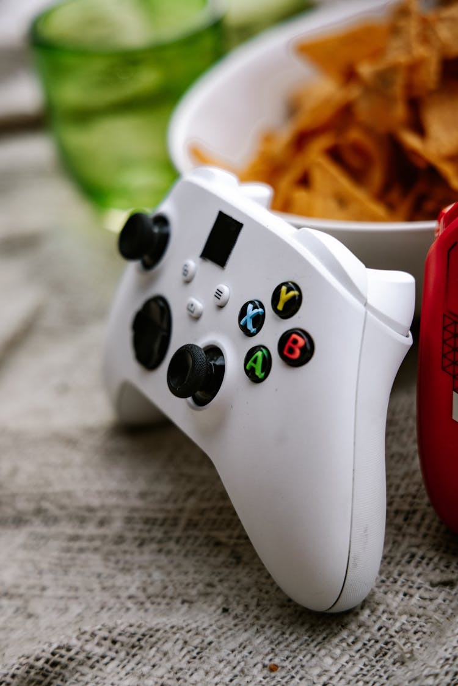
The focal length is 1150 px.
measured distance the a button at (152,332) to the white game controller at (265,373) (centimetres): 6.0
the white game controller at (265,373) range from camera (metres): 0.323
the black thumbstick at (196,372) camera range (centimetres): 32.6
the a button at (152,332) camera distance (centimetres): 37.0
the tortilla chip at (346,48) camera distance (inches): 18.1
